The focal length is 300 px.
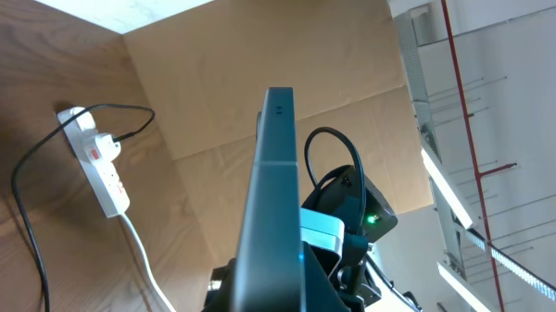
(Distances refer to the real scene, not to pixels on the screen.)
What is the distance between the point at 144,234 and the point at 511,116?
11.960 feet

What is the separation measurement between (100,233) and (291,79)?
0.638m

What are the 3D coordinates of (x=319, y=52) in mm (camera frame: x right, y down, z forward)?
(122, -307, 888)

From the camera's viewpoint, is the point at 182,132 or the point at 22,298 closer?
the point at 22,298

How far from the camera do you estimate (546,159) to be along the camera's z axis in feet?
10.245

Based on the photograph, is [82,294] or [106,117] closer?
[82,294]

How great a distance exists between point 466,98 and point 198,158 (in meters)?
3.106

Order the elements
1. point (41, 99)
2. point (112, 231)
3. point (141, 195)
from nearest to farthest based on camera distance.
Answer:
1. point (41, 99)
2. point (112, 231)
3. point (141, 195)

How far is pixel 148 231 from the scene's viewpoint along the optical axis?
688 mm

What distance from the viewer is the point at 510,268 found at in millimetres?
2834

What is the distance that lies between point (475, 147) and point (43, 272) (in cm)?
372.5

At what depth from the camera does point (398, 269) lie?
3880 millimetres

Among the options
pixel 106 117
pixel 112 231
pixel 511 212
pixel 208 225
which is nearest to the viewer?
pixel 112 231

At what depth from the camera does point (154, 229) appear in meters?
0.717

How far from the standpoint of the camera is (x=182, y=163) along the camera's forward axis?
975mm

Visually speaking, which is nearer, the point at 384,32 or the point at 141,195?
the point at 141,195

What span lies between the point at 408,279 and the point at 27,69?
439.0cm

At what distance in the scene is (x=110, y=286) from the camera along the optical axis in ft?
1.642

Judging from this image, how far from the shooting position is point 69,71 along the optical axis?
57.1 cm

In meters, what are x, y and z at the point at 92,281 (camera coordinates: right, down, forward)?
(-0.290, 0.197, 0.464)

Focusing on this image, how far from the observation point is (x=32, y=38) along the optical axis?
0.501 m

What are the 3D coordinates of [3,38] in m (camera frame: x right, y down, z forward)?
(-0.410, -0.176, 0.439)

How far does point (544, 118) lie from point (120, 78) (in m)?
3.799
